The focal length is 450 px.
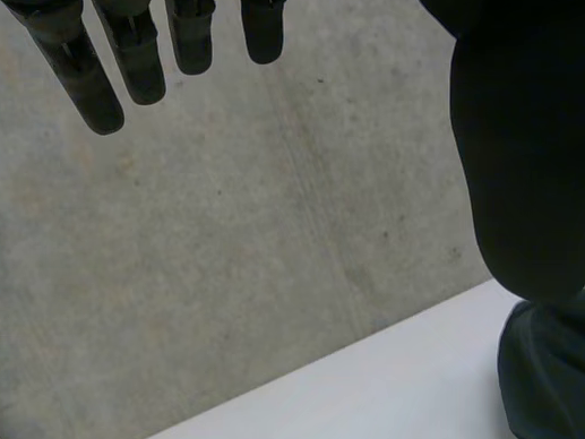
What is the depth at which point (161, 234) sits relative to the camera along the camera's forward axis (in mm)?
665

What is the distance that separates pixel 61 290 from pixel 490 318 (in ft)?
2.121

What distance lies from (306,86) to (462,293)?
45.1cm

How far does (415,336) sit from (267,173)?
1.150 ft

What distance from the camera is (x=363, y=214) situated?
0.743m

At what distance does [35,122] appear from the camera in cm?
61.0

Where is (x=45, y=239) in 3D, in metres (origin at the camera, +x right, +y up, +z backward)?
(-0.355, -0.029, -0.625)

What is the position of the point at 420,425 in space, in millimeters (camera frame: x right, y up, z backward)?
(150, -244, -519)

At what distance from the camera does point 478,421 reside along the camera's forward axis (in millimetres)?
499

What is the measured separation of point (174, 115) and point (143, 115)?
0.045m

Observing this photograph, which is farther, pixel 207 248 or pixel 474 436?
pixel 207 248

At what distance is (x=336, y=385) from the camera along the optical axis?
25.69 inches

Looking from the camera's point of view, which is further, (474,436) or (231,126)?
(231,126)

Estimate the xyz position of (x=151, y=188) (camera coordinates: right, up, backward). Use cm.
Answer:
(-21.1, 4.6, -65.6)

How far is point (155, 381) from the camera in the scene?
0.680m

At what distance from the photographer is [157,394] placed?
68.2 cm

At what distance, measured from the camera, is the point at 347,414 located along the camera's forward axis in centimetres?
58.0

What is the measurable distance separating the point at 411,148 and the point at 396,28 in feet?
0.640

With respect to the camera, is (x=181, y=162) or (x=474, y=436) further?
(x=181, y=162)

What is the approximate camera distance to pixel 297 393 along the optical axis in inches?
26.22

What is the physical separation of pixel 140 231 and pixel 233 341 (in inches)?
8.93
